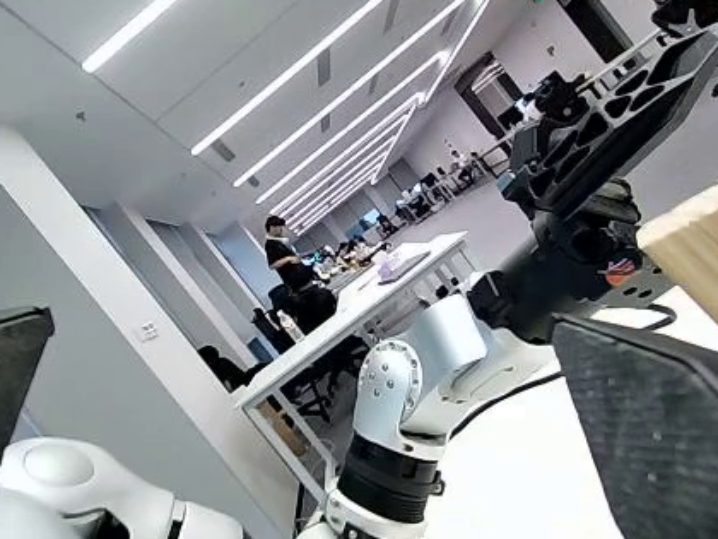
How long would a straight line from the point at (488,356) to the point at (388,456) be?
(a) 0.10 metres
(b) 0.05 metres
(a)
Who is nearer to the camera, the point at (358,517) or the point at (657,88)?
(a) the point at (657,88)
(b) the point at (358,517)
(a)
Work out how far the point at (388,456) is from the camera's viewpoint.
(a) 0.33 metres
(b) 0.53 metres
(a)
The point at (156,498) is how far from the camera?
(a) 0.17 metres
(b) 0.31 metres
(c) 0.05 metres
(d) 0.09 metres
(b)
